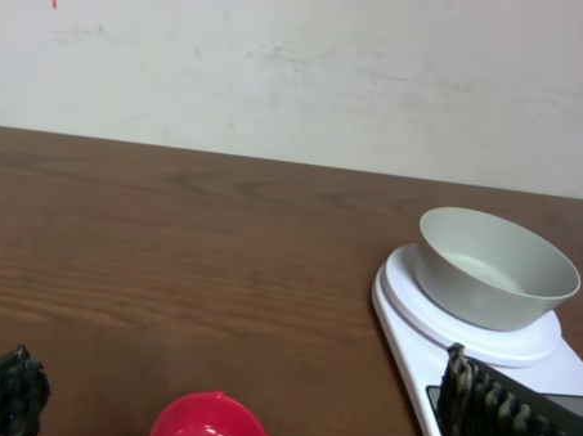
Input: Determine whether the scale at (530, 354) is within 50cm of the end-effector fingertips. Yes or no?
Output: Yes.
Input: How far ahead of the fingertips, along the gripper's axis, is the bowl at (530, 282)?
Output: 8.7in.
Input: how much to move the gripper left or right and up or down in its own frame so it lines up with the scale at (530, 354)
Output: Right: 8.2in, down: 5.6in.
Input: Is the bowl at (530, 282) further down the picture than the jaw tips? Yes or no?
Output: No.
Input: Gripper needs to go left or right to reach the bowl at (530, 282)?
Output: Right.
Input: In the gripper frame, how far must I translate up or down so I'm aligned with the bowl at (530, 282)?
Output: Down: 4.6in.
